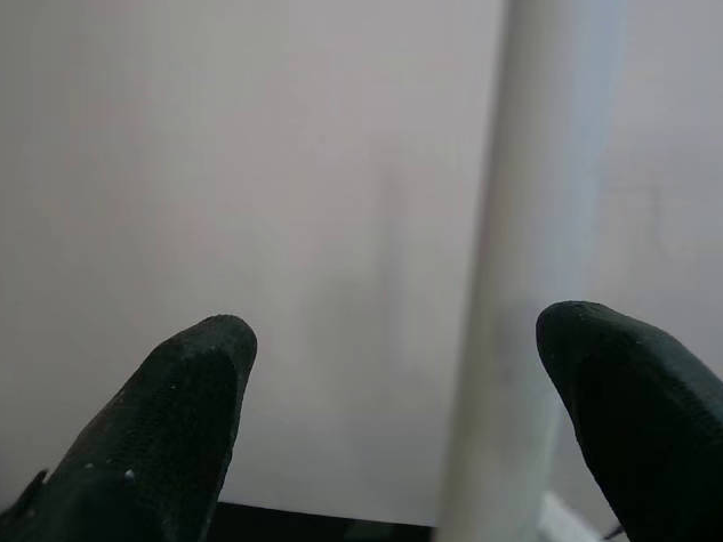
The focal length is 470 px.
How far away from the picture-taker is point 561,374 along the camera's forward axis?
0.09 metres

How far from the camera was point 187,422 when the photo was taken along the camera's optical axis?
0.07 metres

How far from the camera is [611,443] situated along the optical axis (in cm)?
7.4

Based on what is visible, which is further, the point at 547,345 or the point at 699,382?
the point at 547,345

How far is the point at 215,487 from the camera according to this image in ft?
0.24

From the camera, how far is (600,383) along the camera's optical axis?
76mm

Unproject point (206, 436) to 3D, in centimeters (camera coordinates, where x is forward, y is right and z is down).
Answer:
(7.1, -2.4, 2.5)

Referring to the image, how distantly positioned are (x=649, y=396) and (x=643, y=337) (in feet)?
0.04

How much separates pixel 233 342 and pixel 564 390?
6.3 cm

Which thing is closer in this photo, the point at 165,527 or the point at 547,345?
the point at 165,527

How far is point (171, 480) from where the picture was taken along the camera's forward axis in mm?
62

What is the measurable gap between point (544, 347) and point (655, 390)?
0.03m

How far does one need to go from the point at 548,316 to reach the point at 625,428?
2.5cm

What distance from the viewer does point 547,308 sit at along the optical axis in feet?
0.31

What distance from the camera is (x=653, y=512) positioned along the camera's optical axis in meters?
0.06

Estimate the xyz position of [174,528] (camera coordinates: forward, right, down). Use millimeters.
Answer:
(61, -25, 34)

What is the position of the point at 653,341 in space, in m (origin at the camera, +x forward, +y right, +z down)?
(0.073, 0.046, 0.011)

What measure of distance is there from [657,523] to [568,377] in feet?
0.08

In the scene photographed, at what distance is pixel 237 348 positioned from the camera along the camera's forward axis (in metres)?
0.09
